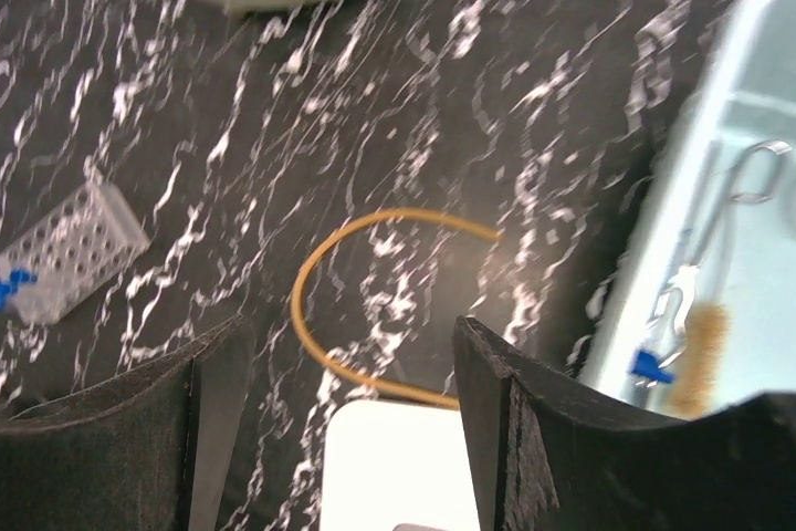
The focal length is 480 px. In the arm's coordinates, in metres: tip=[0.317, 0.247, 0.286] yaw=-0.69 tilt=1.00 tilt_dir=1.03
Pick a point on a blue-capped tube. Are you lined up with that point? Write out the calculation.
Blue-capped tube: at (649, 365)
Where the gripper would land if it went straight down: (434, 324)
Gap right in the image ~ 0.163 m
Gap up in the image ~ -0.031 m
Image right, in the arm's axes = (cos(yaw), sin(yaw)) = (cos(-0.69), sin(-0.69)) = (0.771, -0.637)
Image up, in the arm's axes = (-sin(yaw), cos(yaw)) = (0.637, 0.771)
Move = gap right * image right + gap up * image up = 0.163 * (0.771, -0.637) + (-0.031) * (0.637, 0.771) = (0.106, -0.128) m
New position = tip + move = (0.317, 0.247) + (0.106, -0.128) = (0.423, 0.119) m
Distance to move = sqrt(0.106**2 + (-0.128)**2) = 0.166 m
Lined up (within 0.02 m)? 0.166 >= 0.02, so no
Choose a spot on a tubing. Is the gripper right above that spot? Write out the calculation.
Tubing: at (297, 295)
Where the gripper would land if it went straight down: (434, 324)
Gap right in the image ~ -0.123 m
Gap up in the image ~ 0.027 m
Image right, in the arm's axes = (cos(yaw), sin(yaw)) = (cos(-0.69), sin(-0.69)) = (0.771, -0.637)
Image up, in the arm's axes = (-sin(yaw), cos(yaw)) = (0.637, 0.771)
Move = gap right * image right + gap up * image up = -0.123 * (0.771, -0.637) + 0.027 * (0.637, 0.771) = (-0.078, 0.099) m
New position = tip + move = (0.317, 0.247) + (-0.078, 0.099) = (0.239, 0.346) m
Distance to move = sqrt((-0.078)**2 + 0.099**2) = 0.126 m
Lined up (within 0.02 m)? 0.126 >= 0.02, so no
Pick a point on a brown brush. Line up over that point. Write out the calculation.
Brown brush: at (705, 354)
Where the gripper would land if it went straight down: (434, 324)
Gap right in the image ~ 0.207 m
Gap up in the image ~ -0.023 m
Image right, in the arm's axes = (cos(yaw), sin(yaw)) = (cos(-0.69), sin(-0.69)) = (0.771, -0.637)
Image up, in the arm's axes = (-sin(yaw), cos(yaw)) = (0.637, 0.771)
Move = gap right * image right + gap up * image up = 0.207 * (0.771, -0.637) + (-0.023) * (0.637, 0.771) = (0.145, -0.150) m
New position = tip + move = (0.317, 0.247) + (0.145, -0.150) = (0.462, 0.097) m
Distance to move = sqrt(0.145**2 + (-0.150)**2) = 0.209 m
Lined up before the move (within 0.02 m)? 0.209 >= 0.02, so no
